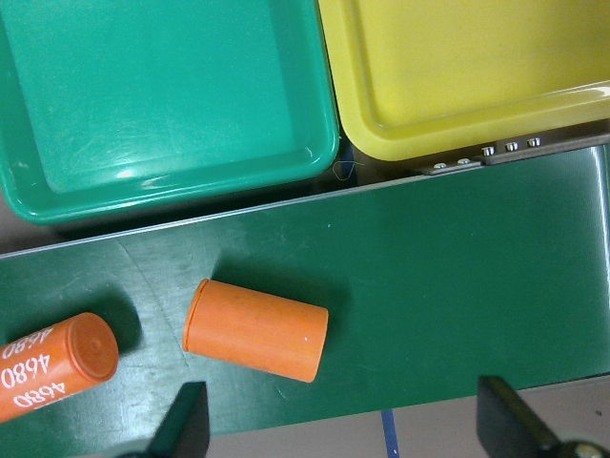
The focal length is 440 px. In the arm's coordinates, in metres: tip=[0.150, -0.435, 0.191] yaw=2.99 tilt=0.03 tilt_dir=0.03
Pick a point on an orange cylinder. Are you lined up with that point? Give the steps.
Orange cylinder: at (67, 358)
Going straight down, the gripper lands at: (332, 296)
Error right in the image ≈ -0.155 m
Error up in the image ≈ -0.024 m
Image right, in the arm's axes = (cos(yaw), sin(yaw)) = (cos(2.99), sin(2.99)) = (-0.989, 0.151)
Image up, in the arm's axes = (-sin(yaw), cos(yaw)) = (-0.151, -0.989)
Move = error right × image right + error up × image up = -0.155 × (-0.989, 0.151) + (-0.024) × (-0.151, -0.989) = (0.157, 0.000) m
Goal = tip + move = (0.150, -0.435) + (0.157, 0.000) = (0.307, -0.435) m
Length of the move = √(0.157² + 0.000²) = 0.157 m
Lined up (within 0.02 m)? 0.157 ≥ 0.02, so no
